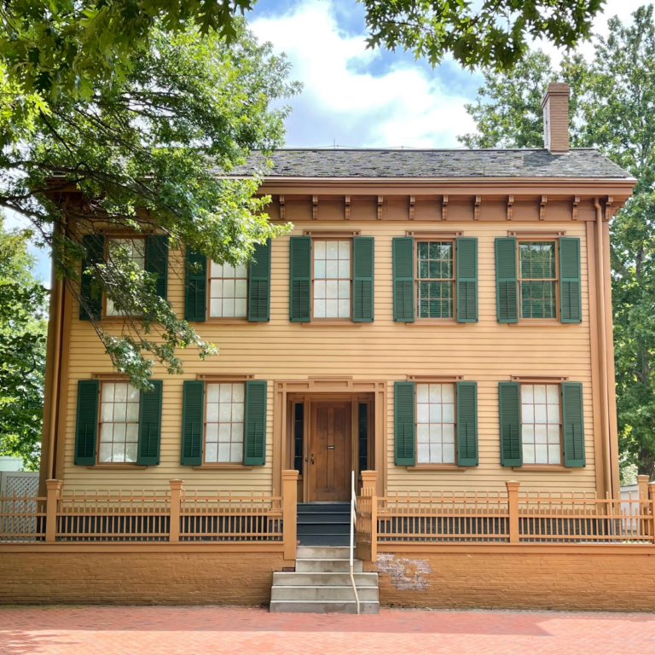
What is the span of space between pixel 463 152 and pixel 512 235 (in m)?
3.22

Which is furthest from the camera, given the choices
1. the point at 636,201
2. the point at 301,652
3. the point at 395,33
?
the point at 636,201

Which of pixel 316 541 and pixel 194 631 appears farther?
pixel 316 541

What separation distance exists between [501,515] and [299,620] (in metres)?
3.72

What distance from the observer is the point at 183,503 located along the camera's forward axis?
48.0 ft

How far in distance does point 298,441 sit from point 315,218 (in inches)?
179

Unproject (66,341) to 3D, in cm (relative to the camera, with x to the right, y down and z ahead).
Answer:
(-507, 27, 1560)

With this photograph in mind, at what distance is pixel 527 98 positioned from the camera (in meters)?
28.6

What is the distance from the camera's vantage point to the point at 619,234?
968 inches

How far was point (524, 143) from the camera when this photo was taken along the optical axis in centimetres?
2798

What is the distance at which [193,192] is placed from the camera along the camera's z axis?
42.5 feet

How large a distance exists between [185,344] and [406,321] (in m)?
4.44

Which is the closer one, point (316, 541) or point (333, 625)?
point (333, 625)

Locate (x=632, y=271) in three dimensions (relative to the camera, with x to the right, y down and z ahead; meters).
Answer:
(9.63, -1.76, 25.34)

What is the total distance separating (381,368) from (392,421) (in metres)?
1.06

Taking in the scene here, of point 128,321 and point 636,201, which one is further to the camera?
point 636,201

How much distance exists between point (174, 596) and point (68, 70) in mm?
9579

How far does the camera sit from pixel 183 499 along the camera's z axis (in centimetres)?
1334

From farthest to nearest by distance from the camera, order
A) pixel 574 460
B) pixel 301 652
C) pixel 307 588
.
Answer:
pixel 574 460, pixel 307 588, pixel 301 652

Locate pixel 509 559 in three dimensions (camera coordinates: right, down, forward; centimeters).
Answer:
(296, 376, 1302)

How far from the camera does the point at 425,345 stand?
51.5 ft

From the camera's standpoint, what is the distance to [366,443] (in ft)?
53.9

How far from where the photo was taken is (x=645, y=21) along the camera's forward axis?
2600 centimetres
